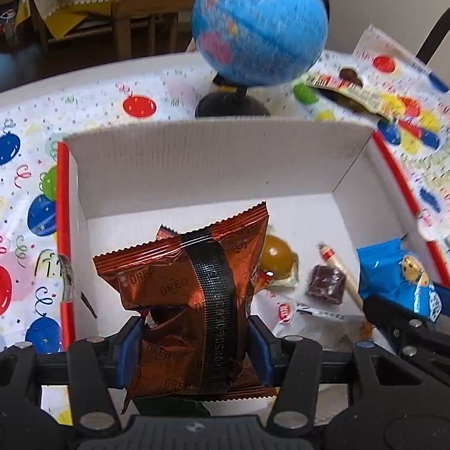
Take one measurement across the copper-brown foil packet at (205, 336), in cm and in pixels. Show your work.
True size ≈ 7.0 cm
Endpoints: (180, 235), (220, 393)
Apparent size = √((220 − 180)² + (393 − 235)²) = 163 px
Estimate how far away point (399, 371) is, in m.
0.073
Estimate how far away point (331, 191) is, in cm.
34.5
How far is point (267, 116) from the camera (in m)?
0.385
